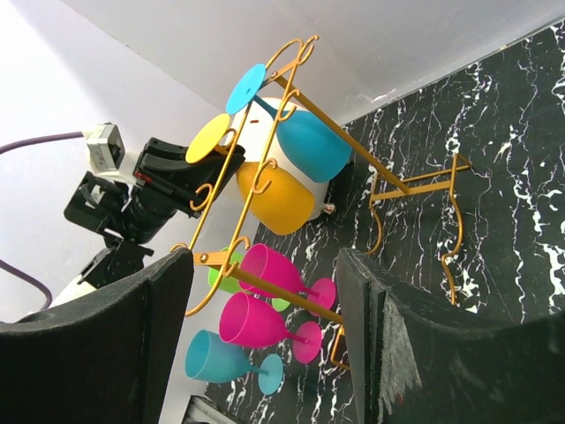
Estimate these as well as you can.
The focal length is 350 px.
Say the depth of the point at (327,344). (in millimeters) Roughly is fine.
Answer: 595 mm.
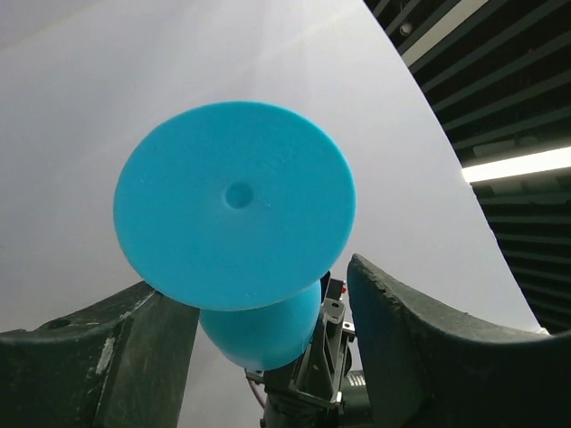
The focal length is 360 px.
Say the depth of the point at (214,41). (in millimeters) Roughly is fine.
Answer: 660 mm.
